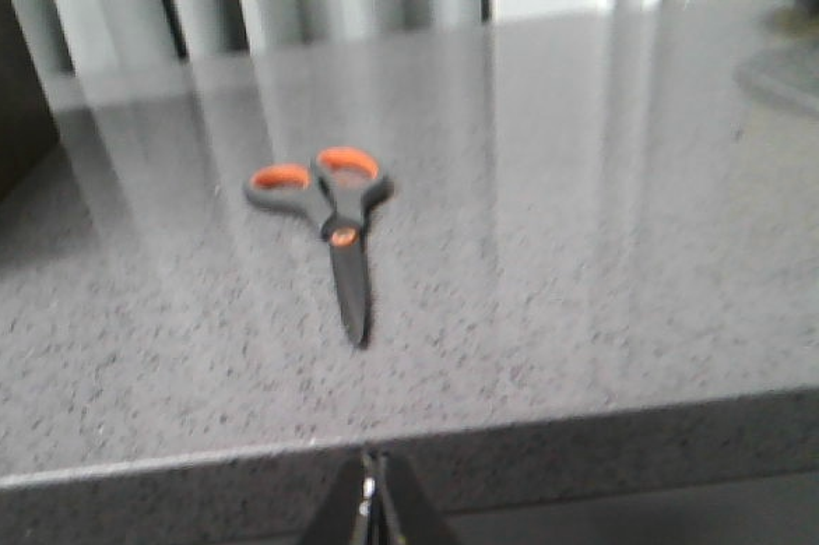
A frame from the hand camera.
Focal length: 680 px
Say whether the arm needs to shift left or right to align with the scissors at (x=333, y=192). Left!
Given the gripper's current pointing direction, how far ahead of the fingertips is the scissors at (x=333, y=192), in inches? 10.5 inches in the pointing direction.
